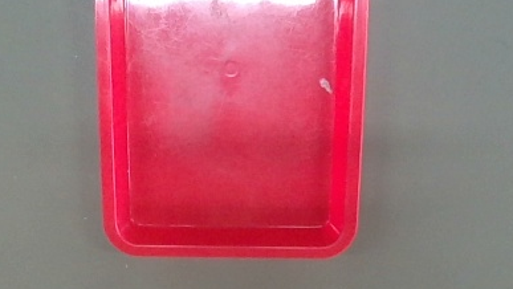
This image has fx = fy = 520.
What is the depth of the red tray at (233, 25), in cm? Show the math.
True size ≈ 26.1 cm
Edge pixels: (100, 91), (362, 91)
Apparent size = 362 − 100 = 262 px
Distance from the camera = focal length × true size / apparent size = 520 × 26.1 / 262 = 51.8 cm
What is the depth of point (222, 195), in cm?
55.8
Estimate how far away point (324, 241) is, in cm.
54.0
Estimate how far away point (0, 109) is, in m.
0.551
